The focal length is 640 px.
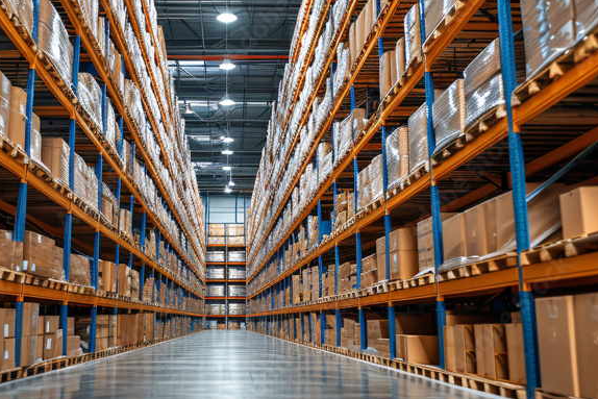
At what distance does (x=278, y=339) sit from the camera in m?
19.4

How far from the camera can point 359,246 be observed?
936 centimetres

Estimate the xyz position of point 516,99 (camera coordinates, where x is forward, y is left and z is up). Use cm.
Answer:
(476, -152, 71)

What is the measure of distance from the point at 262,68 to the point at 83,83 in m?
14.1

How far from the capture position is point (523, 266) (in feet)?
15.1

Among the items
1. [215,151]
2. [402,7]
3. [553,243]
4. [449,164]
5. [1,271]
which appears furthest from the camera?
[215,151]

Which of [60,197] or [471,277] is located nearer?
[471,277]

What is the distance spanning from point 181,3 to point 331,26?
7.53 metres

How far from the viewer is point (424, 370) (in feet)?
22.1

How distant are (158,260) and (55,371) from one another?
380 inches

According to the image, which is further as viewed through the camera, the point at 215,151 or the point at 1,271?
the point at 215,151

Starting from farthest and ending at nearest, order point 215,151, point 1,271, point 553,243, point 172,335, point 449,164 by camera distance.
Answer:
point 215,151 > point 172,335 > point 449,164 > point 1,271 > point 553,243

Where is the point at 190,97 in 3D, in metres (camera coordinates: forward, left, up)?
(23.93, 4.14, 3.88)

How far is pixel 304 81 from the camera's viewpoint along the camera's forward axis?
14149 mm

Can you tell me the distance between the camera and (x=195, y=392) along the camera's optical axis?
491 cm

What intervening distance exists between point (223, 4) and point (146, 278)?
7793 millimetres

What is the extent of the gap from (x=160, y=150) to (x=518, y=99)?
40.7 ft

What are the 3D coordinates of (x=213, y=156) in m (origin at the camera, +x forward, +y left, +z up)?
(31.83, 4.33, 2.14)

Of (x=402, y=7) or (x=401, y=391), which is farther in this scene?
(x=402, y=7)

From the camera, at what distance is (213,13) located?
18037 mm

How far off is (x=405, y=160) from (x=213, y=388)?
3.40m

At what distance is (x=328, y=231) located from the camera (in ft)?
41.2

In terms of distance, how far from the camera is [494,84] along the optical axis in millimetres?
5167
